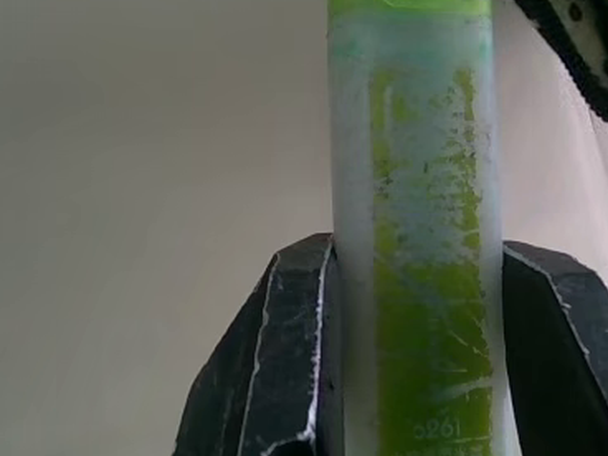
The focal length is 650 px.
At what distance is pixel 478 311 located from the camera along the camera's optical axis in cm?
8.7

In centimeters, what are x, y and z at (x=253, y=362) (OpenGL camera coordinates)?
(-0.5, -1.3, -6.7)

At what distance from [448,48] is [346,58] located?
0.01m

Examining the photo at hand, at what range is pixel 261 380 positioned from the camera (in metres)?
0.07

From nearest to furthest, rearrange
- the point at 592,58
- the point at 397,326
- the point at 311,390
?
the point at 311,390, the point at 397,326, the point at 592,58

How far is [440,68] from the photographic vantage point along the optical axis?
8.8 cm

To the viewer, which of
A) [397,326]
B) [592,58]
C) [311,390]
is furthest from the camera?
[592,58]

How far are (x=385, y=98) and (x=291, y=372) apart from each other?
4.1 centimetres

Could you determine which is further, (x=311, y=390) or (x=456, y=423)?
(x=456, y=423)

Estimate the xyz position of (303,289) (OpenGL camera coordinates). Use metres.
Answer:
(0.000, -0.007, -0.077)

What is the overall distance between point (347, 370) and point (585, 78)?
110 mm

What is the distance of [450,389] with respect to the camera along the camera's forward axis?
8.7 cm

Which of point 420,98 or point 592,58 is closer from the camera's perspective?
point 420,98

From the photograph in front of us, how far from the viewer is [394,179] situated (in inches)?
3.43

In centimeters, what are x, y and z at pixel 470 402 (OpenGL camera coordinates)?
(2.2, -2.3, -8.7)

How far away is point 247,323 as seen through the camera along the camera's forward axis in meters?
0.07

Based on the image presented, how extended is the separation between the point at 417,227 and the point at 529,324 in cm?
1.9

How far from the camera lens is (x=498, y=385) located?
3.44 inches

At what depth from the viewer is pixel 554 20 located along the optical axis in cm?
15.5

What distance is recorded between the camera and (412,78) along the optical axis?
8.8 cm

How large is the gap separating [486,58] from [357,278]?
0.04 meters

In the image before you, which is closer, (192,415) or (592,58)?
(192,415)

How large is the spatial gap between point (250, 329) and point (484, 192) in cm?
3.8
